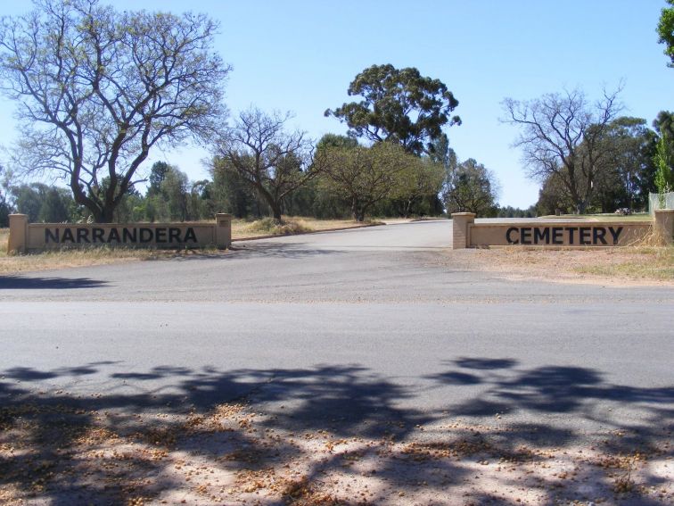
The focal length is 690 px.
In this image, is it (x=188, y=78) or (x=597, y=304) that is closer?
(x=597, y=304)

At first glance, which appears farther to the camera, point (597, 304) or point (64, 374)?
point (597, 304)

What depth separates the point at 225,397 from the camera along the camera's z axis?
6.39 metres

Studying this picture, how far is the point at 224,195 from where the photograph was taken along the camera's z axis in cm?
6694

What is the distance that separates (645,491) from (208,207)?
66.6 m

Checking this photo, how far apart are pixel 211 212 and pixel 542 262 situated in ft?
167

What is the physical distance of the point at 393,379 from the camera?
6840 mm

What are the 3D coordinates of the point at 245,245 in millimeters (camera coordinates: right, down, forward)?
(-4223, -330, 31812)

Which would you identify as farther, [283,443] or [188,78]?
[188,78]

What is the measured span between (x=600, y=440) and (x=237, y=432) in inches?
110

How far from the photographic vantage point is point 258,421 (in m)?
5.74

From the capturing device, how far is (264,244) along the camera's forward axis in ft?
108

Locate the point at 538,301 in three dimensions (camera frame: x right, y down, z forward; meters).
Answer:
(3.89, 0.93, 13.32)

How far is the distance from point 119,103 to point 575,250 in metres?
20.8

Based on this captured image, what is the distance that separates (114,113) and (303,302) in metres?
21.1

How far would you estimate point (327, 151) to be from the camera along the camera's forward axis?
46.2m

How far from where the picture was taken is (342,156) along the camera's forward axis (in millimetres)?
51500

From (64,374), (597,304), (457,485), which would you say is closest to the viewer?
(457,485)

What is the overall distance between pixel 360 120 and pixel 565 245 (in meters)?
51.2

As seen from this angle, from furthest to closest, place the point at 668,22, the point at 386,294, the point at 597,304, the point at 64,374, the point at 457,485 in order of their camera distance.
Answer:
the point at 668,22 > the point at 386,294 > the point at 597,304 > the point at 64,374 > the point at 457,485

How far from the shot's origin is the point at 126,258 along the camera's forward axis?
25781 millimetres

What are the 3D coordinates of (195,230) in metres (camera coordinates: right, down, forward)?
(-6.08, -0.96, 29.61)

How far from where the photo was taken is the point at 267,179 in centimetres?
4281
